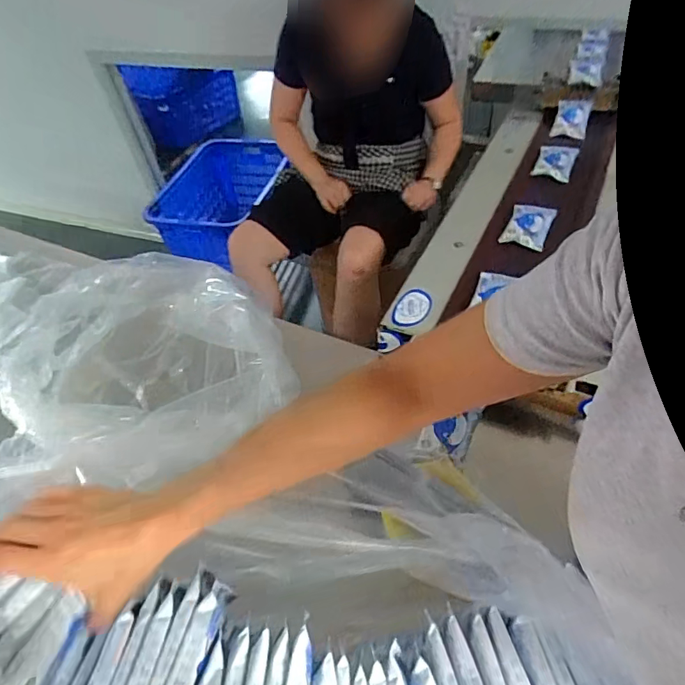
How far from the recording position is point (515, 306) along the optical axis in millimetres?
301

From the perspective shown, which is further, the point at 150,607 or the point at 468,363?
the point at 150,607

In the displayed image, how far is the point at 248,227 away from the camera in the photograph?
4.385 ft

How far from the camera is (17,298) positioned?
3.736 ft

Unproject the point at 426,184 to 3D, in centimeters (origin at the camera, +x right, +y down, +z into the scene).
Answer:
(22.4, -42.0, 126.2)

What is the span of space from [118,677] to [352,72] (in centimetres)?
121.8

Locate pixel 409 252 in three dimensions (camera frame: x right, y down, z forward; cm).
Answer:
(19.7, -26.5, 138.5)

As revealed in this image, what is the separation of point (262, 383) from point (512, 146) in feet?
2.914

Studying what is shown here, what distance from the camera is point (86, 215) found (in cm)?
253.5

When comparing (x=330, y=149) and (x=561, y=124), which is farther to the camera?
(x=330, y=149)

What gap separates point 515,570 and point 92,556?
0.361m

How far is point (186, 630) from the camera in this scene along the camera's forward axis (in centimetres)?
43.3

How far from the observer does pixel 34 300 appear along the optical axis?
44.78 inches

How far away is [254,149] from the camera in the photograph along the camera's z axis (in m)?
2.313

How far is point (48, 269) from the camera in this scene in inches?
46.78

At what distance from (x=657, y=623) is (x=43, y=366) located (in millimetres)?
991

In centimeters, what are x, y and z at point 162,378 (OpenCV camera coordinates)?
(-35.2, 7.1, 92.6)

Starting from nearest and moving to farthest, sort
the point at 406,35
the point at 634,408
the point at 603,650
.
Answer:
1. the point at 634,408
2. the point at 603,650
3. the point at 406,35

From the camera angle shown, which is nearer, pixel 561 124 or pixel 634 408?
pixel 634 408

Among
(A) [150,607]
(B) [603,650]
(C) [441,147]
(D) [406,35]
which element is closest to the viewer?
(B) [603,650]

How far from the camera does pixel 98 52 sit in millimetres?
1720

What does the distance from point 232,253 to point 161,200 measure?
1083 millimetres

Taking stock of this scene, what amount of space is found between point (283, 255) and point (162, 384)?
64.7 centimetres
